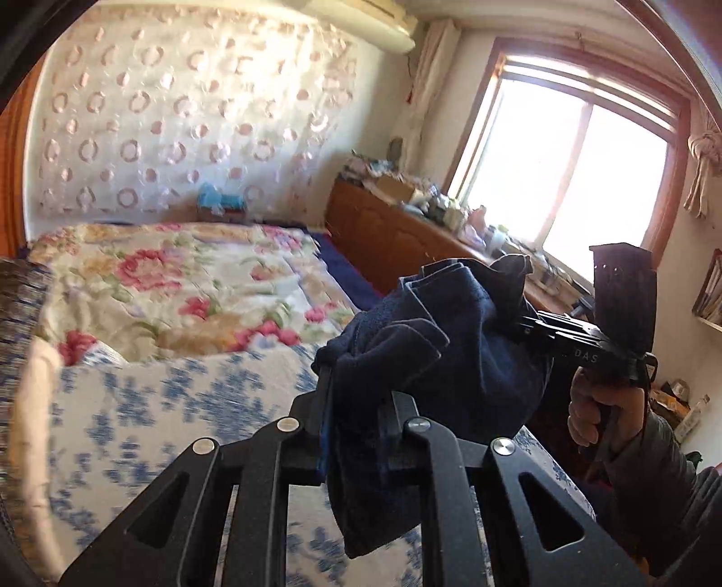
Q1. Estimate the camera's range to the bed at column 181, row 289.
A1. It's about 716 mm away.

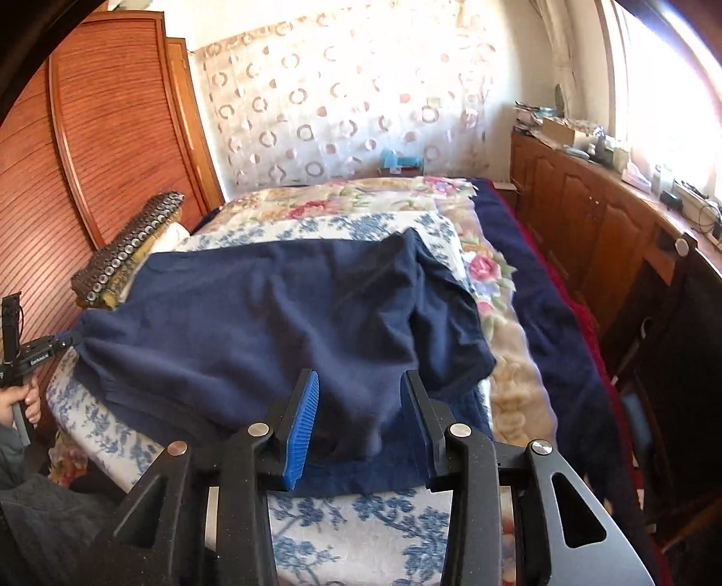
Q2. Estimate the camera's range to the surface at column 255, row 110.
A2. It's about 1668 mm away.

